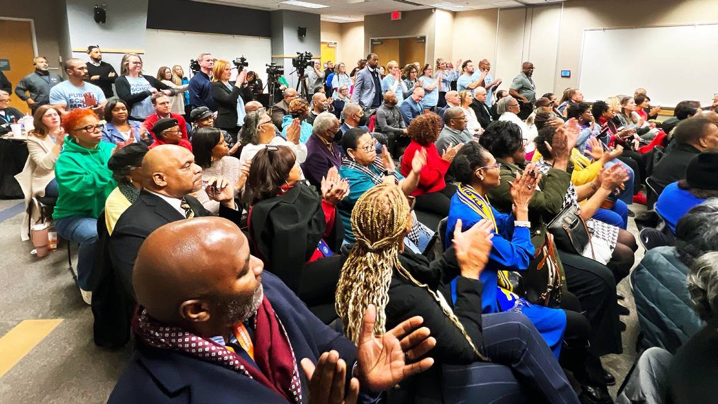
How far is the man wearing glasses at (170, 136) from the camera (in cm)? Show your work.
Edge pixels: (149, 146), (192, 146)
True span ~ 30.0 cm
Apparent span = 192 - 149 = 43 px
Focal length ~ 440 px
Distance from the camera = focal length * true span / apparent span = 440 * 30.0 / 43 = 307.0 cm
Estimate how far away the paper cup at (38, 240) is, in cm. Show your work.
Edge pixels: (40, 223), (40, 257)
True span ~ 27.5 cm
Apparent span = 257 - 223 = 34 px
Distance from the camera = focal length * true span / apparent span = 440 * 27.5 / 34 = 355.9 cm
